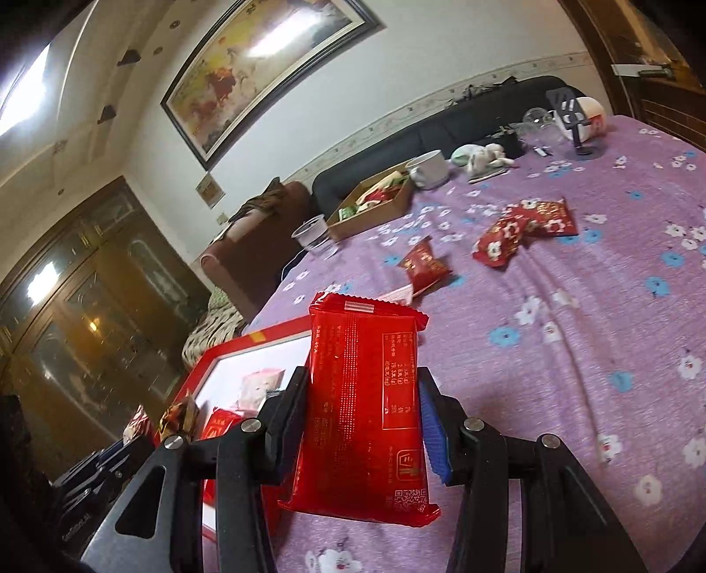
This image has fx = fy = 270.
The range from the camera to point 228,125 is 66.3 inches.
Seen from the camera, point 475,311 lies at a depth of 8.7 inches.
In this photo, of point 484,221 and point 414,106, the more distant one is point 414,106.
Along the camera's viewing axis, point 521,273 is 8.5 inches out.
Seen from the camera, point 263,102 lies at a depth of 59.4 inches.
